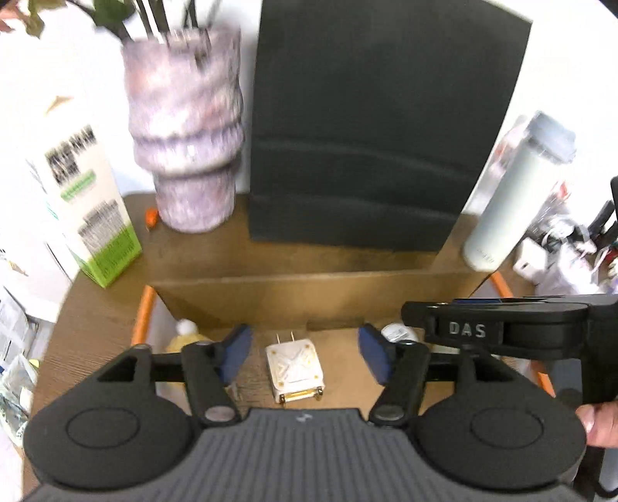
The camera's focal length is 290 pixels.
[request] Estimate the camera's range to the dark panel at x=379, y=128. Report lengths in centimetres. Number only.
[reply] 25
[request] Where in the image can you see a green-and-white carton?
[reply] x=89, y=208
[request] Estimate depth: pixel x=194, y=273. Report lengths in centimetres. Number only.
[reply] 30
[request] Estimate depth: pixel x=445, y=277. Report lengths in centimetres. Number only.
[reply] 25
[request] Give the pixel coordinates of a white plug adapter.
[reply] x=295, y=369
